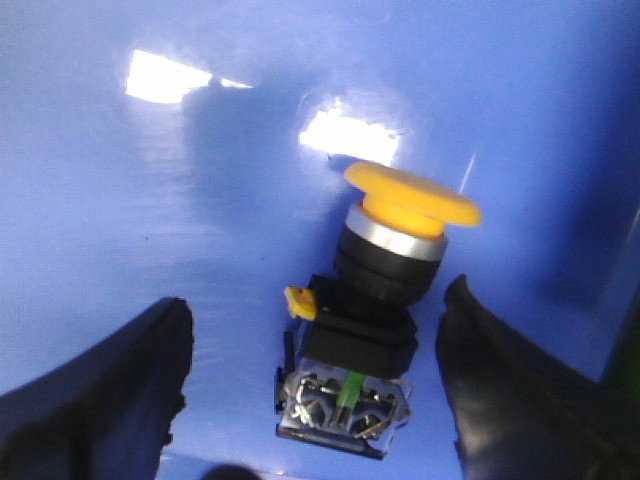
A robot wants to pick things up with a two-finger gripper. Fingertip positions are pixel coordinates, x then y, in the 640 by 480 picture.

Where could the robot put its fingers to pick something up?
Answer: [[253, 267], [436, 317]]

